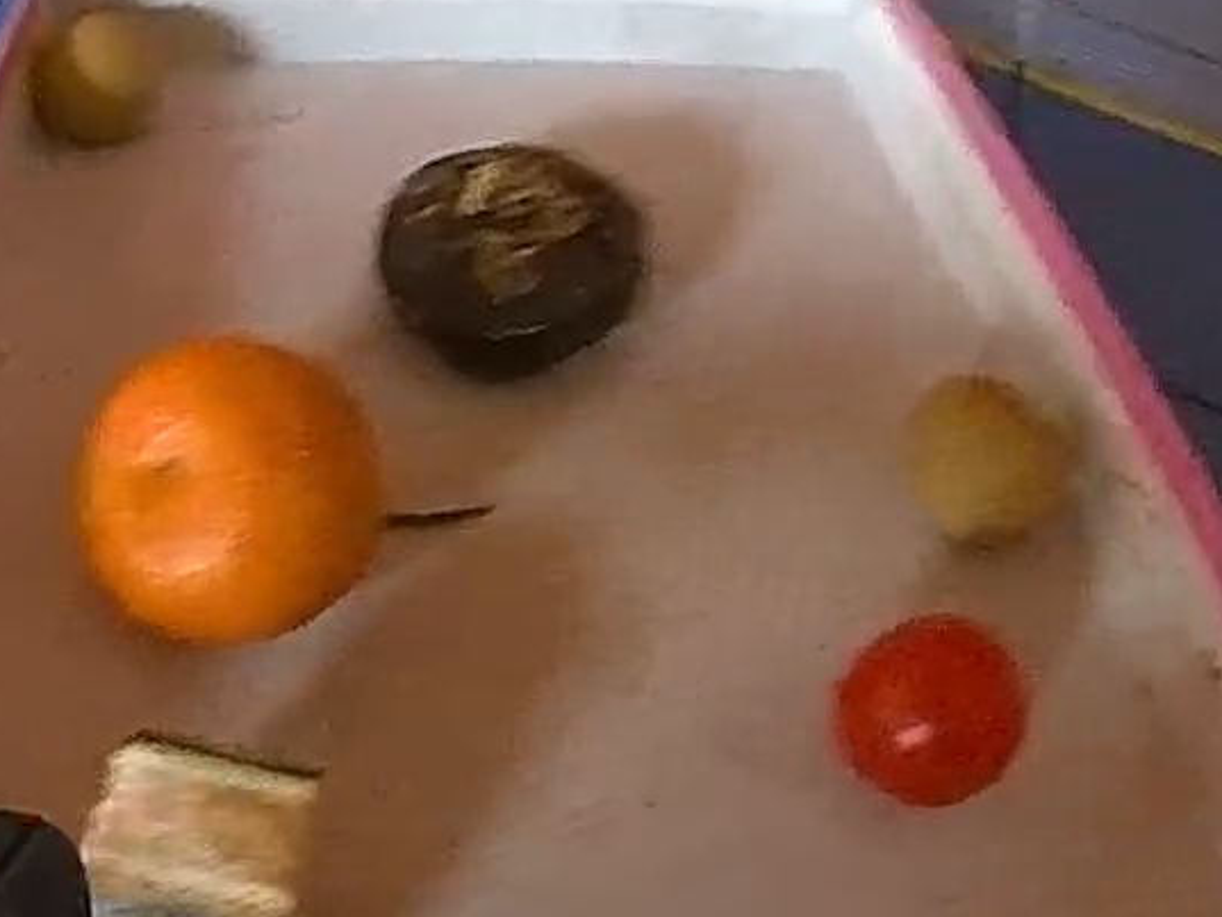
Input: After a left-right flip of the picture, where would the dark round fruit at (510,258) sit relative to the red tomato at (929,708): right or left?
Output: right
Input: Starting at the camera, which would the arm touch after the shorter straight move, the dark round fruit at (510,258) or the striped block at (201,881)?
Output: the striped block
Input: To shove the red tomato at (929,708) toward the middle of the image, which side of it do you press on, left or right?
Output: right
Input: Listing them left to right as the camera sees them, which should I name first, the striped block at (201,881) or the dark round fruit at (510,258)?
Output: the striped block
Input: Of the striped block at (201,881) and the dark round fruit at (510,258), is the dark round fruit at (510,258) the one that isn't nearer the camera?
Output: yes
